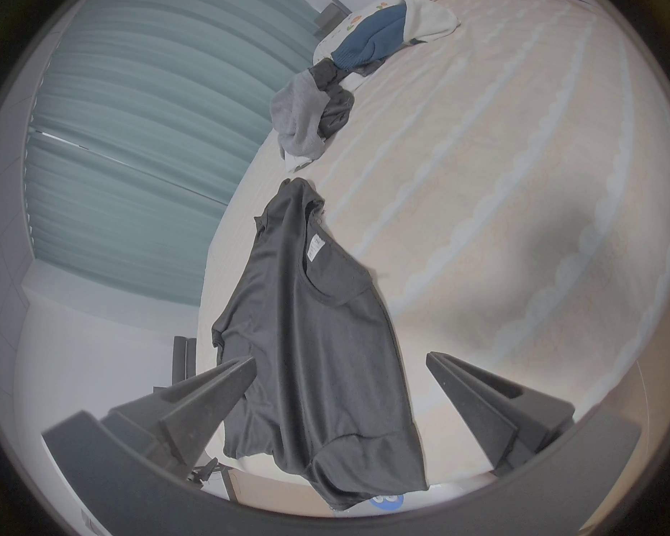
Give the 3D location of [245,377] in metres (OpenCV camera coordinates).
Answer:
(-0.044, 0.054, 0.079)

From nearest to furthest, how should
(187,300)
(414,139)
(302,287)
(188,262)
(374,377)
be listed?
1. (374,377)
2. (414,139)
3. (302,287)
4. (188,262)
5. (187,300)

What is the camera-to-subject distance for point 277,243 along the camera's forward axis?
0.337 m

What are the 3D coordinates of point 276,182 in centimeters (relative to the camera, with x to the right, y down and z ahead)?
(-16.3, -23.7, 47.4)

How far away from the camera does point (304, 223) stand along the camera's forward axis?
28.5 cm

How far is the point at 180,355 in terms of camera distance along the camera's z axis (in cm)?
168.4

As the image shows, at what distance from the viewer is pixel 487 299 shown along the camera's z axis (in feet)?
0.342

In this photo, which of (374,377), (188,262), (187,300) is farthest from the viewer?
(187,300)

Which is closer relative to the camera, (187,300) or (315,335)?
(315,335)

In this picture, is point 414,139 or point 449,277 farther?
point 414,139

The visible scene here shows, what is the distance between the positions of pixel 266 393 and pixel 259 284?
199 millimetres

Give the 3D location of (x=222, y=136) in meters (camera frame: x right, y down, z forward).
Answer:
(-0.835, -0.967, 1.065)

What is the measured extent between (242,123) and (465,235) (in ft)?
5.218

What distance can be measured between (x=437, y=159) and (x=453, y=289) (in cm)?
12.7

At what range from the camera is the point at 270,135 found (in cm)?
88.4

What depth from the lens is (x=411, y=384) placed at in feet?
0.412

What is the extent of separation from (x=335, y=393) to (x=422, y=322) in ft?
0.366

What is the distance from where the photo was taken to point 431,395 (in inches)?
4.40

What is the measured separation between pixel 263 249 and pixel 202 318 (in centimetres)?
81.1

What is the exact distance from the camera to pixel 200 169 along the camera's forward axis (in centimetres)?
116.0

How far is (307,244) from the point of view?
267mm

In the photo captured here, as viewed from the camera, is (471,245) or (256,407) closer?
(471,245)

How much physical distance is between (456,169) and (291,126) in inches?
12.31
